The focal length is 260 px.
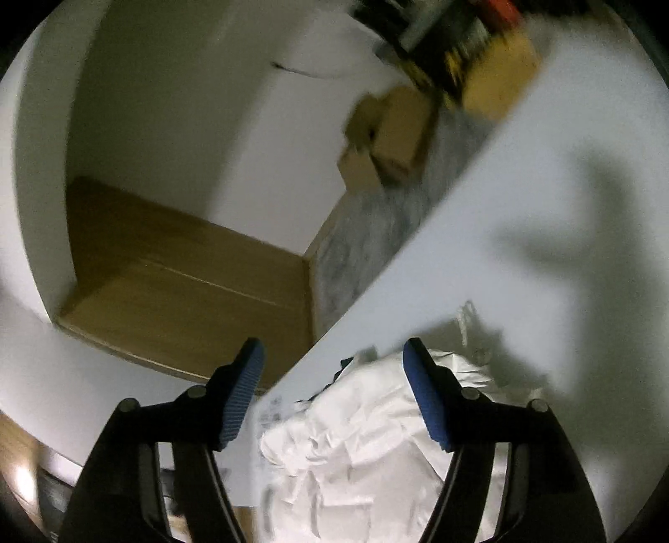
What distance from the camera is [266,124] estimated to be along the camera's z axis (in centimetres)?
123.3

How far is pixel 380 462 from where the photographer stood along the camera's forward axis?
1.102 feet

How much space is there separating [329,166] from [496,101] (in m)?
1.01

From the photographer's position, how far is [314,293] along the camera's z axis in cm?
174.8

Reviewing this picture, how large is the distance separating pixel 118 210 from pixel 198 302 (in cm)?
91.5

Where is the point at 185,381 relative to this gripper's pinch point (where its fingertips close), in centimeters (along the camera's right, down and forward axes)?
(-60.7, 40.4, 74.8)

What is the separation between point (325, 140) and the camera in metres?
1.34

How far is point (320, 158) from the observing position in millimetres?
1412

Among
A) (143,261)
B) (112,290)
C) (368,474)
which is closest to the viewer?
(368,474)

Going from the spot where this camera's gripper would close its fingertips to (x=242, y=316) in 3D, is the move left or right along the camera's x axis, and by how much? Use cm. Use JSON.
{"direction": "left", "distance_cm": 47.7}

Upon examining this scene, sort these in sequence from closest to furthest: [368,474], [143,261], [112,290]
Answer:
[368,474], [112,290], [143,261]

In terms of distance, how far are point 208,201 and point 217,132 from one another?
457 millimetres

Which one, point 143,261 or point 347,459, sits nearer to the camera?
point 347,459

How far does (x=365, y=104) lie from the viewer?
1.17 m

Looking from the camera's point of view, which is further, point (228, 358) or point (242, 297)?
point (242, 297)

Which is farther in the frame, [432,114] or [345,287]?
[345,287]

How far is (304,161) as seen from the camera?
55.49 inches

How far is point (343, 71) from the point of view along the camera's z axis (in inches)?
42.34

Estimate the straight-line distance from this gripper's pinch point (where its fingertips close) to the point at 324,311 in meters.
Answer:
1.45

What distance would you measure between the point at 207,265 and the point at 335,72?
1326 millimetres

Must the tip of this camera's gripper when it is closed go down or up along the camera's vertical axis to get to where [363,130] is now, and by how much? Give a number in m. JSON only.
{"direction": "up", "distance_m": 0.809}

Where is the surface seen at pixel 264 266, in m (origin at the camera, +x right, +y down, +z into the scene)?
(-0.457, -0.055, 1.690)

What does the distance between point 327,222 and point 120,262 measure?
4.323ft

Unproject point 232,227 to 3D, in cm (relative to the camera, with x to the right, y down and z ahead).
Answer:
(-67.5, -32.3, 163.1)

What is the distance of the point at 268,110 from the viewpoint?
1.18 m

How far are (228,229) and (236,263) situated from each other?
34.5 centimetres

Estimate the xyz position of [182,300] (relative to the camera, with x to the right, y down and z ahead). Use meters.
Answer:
(-0.751, 0.132, 1.139)
